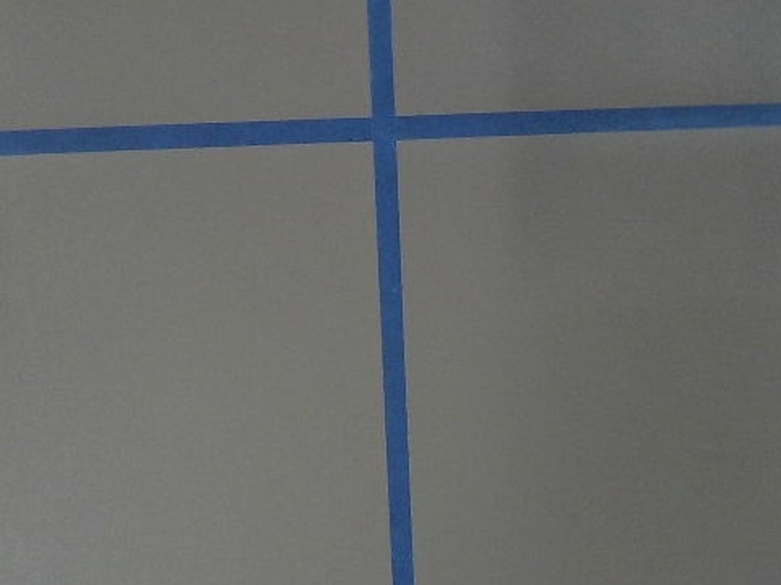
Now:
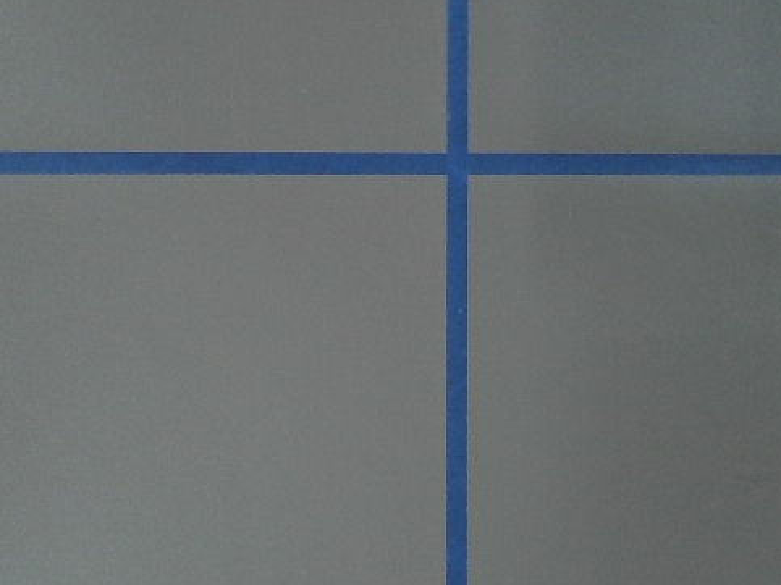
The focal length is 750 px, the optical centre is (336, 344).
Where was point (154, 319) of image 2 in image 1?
[59, 313]
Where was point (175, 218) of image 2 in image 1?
[75, 202]
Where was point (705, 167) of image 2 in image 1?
[657, 121]
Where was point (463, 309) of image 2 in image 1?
[397, 288]
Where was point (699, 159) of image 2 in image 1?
[650, 112]
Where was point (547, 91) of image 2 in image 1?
[480, 43]
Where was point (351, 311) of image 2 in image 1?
[275, 295]
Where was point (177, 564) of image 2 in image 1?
[102, 574]
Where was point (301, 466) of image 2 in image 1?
[230, 464]
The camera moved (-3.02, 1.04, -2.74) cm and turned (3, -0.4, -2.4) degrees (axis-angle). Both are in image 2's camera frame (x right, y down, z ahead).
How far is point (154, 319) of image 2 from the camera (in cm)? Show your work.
In image 1: (59, 313)
Lens distortion: small
With the camera's turn undone = (59, 313) rotated by (-3, 0.4, 2.4) degrees = (66, 341)
Disparity in x = 66 - 154 = -88 px
Pixels from centre = 66 - 336 = -270 px
Depth = (focal length × move right - pixels from centre × move ahead) / disparity = (750 × (-3.02) - (-270) × (-2.74)) / (-88) = (-2265 - 739.8) / (-88) = -3004.8 / (-88) = 34.1 cm
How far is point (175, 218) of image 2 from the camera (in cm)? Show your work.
In image 1: (75, 202)
Lens distortion: small
With the camera's turn undone = (75, 202) rotated by (-3, 0.4, 2.4) degrees = (88, 232)
Disparity in x = 88 - 175 = -87 px
Pixels from centre = 88 - 336 = -248 px
Depth = (focal length × move right - pixels from centre × move ahead) / disparity = (750 × (-3.02) - (-248) × (-2.74)) / (-87) = (-2265 - 679.52) / (-87) = -2944.52 / (-87) = 33.8 cm
